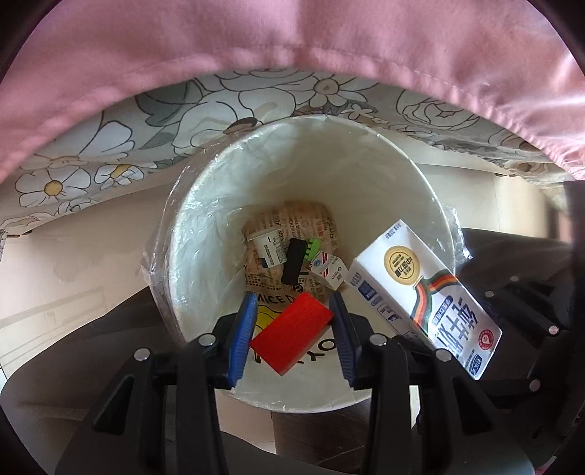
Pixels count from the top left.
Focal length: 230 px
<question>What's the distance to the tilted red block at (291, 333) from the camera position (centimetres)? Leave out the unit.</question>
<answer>10</answer>
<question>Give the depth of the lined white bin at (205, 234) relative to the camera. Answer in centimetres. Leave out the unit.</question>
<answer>19</answer>
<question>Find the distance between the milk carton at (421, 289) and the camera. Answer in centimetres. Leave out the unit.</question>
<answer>12</answer>
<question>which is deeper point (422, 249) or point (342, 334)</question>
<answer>point (422, 249)</answer>
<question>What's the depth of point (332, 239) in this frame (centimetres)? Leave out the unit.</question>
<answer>45</answer>
